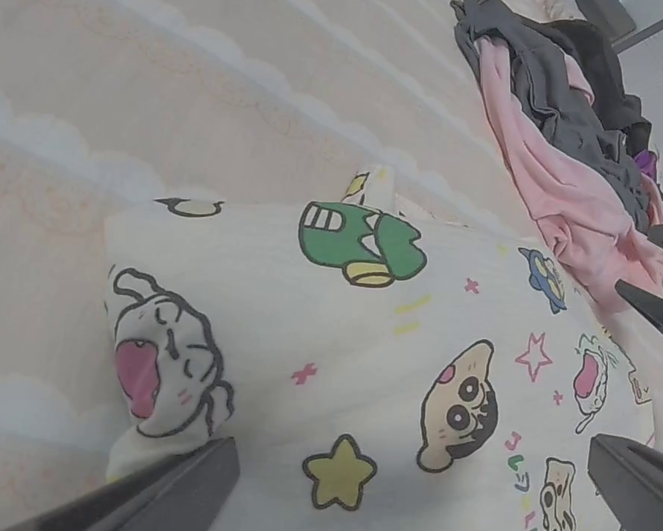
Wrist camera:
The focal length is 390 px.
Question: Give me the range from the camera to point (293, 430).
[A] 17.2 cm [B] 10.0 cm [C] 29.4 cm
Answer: B

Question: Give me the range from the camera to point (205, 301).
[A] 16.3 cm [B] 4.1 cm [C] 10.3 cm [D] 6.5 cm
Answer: C

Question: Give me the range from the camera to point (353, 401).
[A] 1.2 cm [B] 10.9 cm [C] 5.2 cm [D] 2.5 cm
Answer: B

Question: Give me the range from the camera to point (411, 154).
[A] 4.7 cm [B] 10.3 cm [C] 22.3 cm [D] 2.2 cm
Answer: C

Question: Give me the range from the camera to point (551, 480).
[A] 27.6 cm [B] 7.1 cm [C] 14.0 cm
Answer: C

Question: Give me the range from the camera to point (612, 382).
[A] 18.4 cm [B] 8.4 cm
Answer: A

